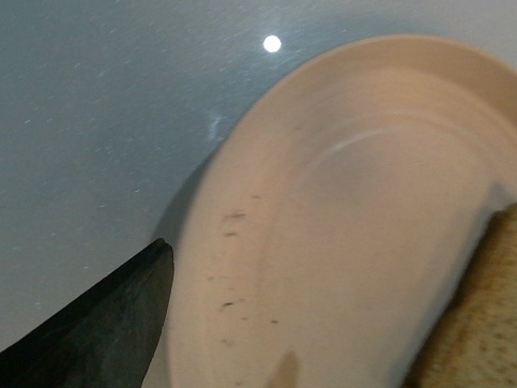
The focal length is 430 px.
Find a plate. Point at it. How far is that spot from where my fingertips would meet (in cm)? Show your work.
Where the fingertips would meet: pixel (345, 257), depth ≈ 10.2 cm
Plate: pixel (330, 227), depth ≈ 18.3 cm
Forward = object depth - fingertip depth = 18.3 - 10.2 = 8.1 cm
Right of the fingertips ≈ 0.1 cm
Down from the fingertips ≈ 0.4 cm
Distance = √(forward² + right² + down²) = √(8.1² + 0.1² + 0.4²) = 8.1 cm
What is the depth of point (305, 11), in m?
0.208
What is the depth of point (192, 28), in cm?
18.8
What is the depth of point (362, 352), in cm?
17.9
